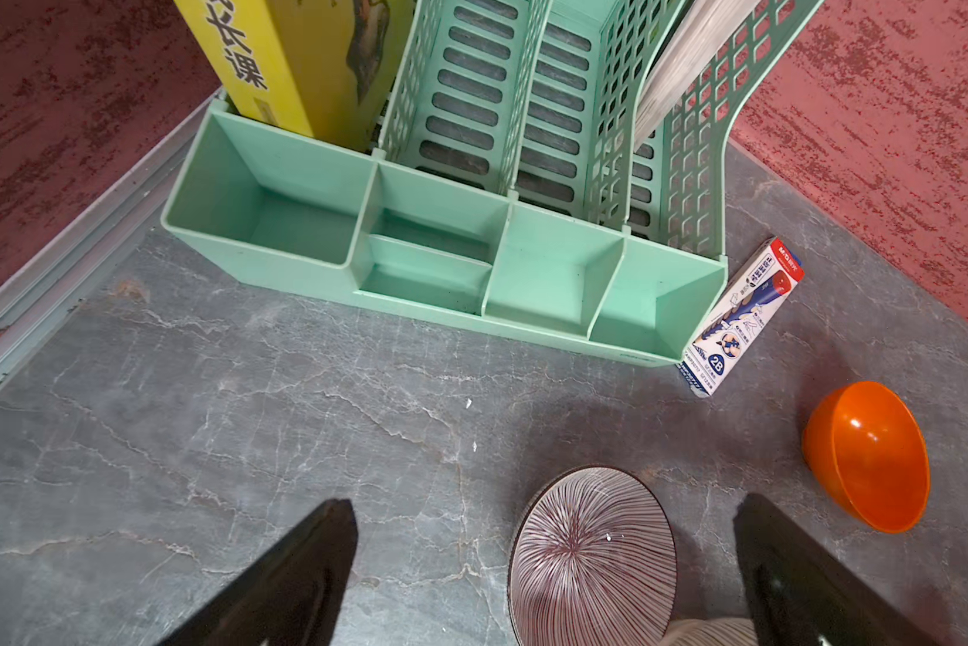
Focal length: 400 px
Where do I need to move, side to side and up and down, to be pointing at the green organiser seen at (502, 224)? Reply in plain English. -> Before approaching the green organiser, the arm must first move 2.6 cm to the left and 0.8 cm up.
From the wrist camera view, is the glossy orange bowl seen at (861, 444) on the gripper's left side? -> No
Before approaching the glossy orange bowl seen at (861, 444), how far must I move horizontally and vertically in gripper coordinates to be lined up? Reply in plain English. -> The sideways and vertical offset from the gripper's axis to the glossy orange bowl seen at (861, 444) is 30.1 cm to the right and 20.2 cm down.
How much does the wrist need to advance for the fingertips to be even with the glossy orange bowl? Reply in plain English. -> Along where the gripper points, the separation between its tips and the glossy orange bowl is 20.9 cm.
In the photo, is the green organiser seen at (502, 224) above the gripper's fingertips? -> Yes.
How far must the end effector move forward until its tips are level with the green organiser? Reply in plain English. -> The approach depth from the fingertips to the green organiser is about 18.5 cm.
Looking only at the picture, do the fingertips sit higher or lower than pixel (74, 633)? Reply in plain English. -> In the picture, the fingertips appear higher than pixel (74, 633).
